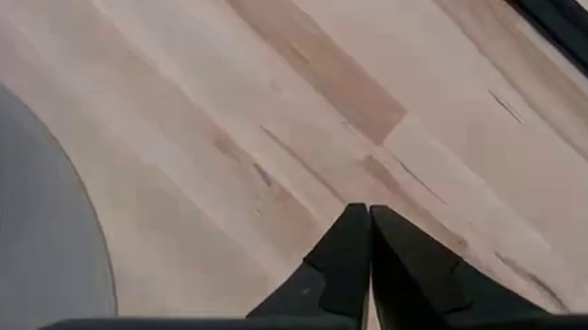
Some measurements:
### How far does point [483, 45] lie from the point of view of this shot (m)?
About 0.269 m.

### Could you work out the distance between point [188, 104] and point [483, 45] (m)?
About 0.188 m.

### How far off is point [542, 302] from point [543, 147] (m)?
About 0.096 m.

### What's the depth to point [542, 302] (m)?
About 0.264 m.

### quick q: point [85, 262] under 0.52 m from the cam? Return a boolean.
True

### Could you estimate how far point [543, 147] is from the camera (m)?
About 0.266 m.

